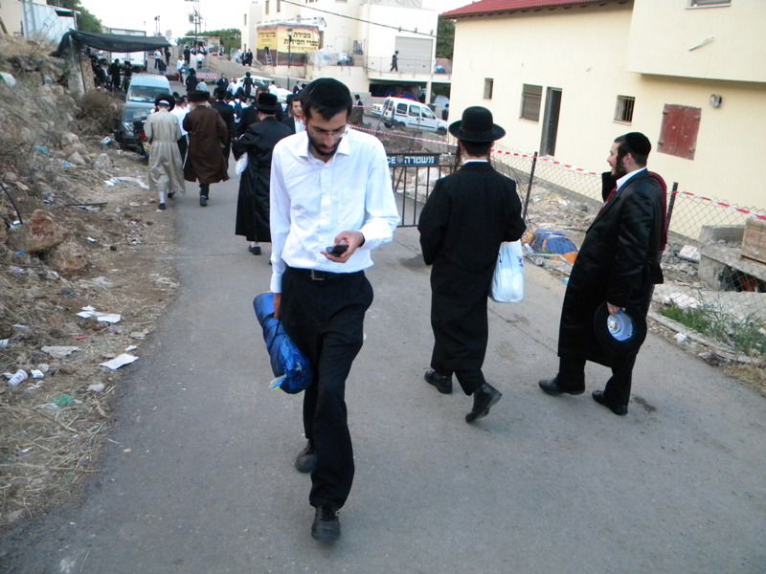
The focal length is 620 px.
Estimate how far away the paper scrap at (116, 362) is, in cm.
430.9
